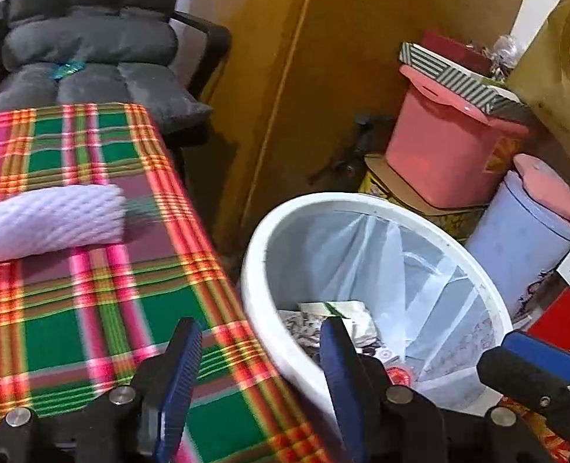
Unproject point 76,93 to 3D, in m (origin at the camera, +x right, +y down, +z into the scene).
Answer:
(-0.343, -0.232, 0.495)

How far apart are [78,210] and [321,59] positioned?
481mm

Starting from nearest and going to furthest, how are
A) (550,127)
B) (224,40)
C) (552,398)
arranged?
(552,398)
(550,127)
(224,40)

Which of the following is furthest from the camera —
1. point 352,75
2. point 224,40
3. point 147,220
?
point 224,40

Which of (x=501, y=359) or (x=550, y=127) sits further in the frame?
(x=550, y=127)

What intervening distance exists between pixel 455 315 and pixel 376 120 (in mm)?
448

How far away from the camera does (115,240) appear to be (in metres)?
0.228

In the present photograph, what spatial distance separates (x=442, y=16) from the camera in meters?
0.560

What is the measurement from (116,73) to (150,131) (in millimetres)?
353

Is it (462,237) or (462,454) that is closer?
(462,454)

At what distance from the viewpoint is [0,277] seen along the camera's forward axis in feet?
0.587

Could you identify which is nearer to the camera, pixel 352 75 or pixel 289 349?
pixel 289 349

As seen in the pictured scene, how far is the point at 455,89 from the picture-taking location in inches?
19.58

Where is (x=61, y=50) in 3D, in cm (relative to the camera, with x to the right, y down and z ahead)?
(-46.7, -38.6, 58.2)

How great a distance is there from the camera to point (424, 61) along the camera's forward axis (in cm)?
54.0

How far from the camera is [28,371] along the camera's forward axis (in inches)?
5.69

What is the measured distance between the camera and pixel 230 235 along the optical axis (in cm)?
78.4

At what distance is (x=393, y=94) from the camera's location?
658 mm

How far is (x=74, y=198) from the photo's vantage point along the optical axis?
203mm

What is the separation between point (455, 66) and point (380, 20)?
15.2cm

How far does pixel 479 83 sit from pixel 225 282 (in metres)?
0.474

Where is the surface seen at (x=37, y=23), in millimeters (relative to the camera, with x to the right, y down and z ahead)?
(-530, -459, 546)

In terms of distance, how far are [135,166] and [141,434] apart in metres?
0.283
